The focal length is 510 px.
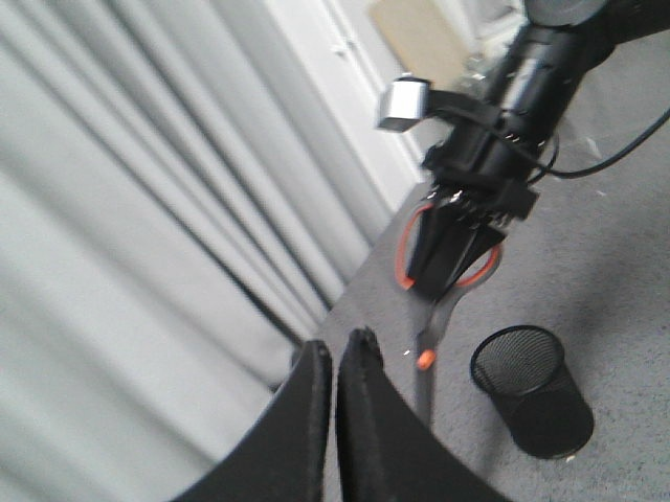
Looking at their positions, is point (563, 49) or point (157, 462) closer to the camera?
point (563, 49)

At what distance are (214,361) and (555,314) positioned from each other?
1.526 ft

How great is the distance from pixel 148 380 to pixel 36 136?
336 millimetres

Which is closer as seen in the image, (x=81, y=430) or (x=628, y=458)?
(x=628, y=458)

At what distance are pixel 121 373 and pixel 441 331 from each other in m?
0.464

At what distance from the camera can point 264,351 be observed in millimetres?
860

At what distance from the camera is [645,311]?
582mm

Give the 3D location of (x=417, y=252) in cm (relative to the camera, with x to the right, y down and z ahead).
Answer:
(6.0, 1.7, 38.3)

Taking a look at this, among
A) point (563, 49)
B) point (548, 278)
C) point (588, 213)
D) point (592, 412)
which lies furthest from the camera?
point (588, 213)

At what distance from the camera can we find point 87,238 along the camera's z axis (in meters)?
0.662

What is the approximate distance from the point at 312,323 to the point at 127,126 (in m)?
0.447

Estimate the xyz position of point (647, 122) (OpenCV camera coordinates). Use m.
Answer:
(0.537, -0.185, 0.898)

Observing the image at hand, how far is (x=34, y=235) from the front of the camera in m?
0.596

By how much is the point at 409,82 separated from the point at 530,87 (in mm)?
79

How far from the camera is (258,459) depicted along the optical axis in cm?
6.8

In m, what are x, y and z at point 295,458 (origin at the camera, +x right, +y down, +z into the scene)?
(-0.005, 0.030, 0.069)

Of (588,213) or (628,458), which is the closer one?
(628,458)

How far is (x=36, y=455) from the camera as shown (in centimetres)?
58.5

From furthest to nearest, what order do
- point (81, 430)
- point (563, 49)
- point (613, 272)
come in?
1. point (613, 272)
2. point (81, 430)
3. point (563, 49)

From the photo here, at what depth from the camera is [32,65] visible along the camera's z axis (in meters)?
0.647

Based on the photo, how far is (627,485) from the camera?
44.2cm

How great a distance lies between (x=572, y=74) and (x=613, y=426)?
34.3 centimetres

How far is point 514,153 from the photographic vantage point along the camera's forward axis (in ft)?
1.106
